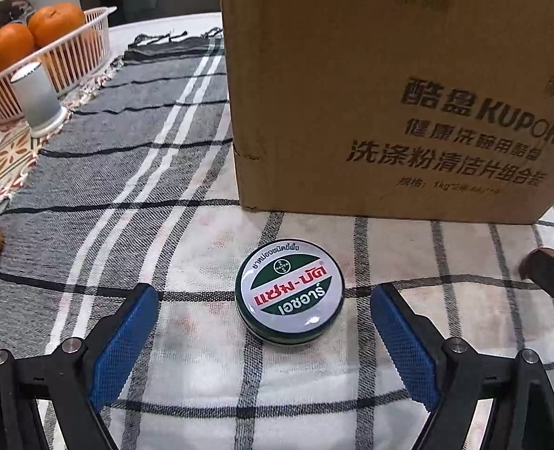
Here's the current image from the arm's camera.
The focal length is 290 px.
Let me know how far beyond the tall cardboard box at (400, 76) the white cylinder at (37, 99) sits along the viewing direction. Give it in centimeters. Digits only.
10.4
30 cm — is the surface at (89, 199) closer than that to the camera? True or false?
true
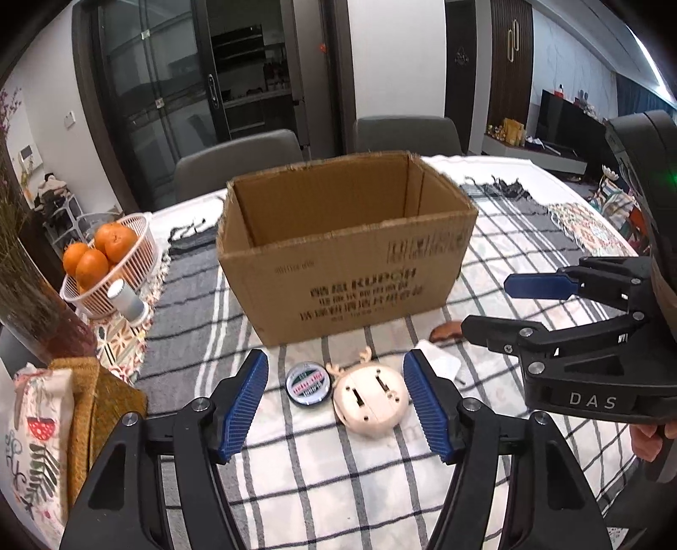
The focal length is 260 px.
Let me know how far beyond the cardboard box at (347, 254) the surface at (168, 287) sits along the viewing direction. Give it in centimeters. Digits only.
17.6
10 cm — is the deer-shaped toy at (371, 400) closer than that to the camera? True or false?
false
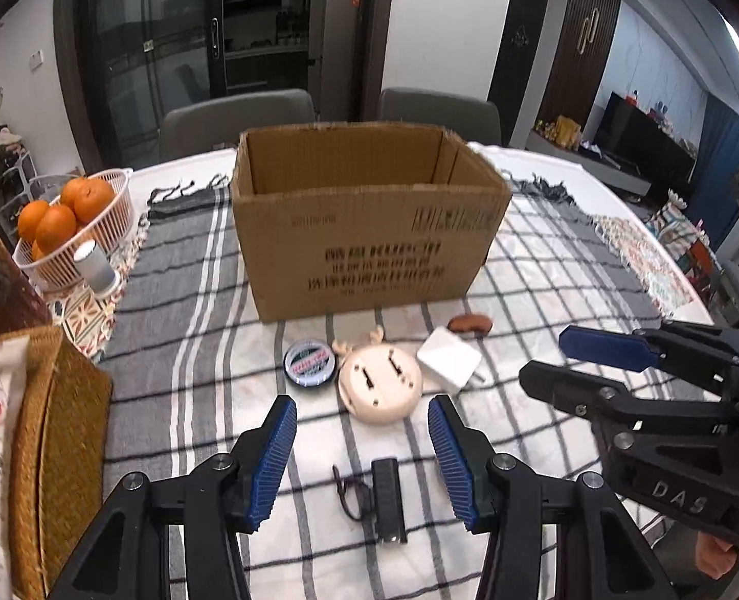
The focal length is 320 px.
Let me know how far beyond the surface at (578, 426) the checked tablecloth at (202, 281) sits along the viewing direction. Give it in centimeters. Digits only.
7.7
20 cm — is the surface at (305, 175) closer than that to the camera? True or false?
false
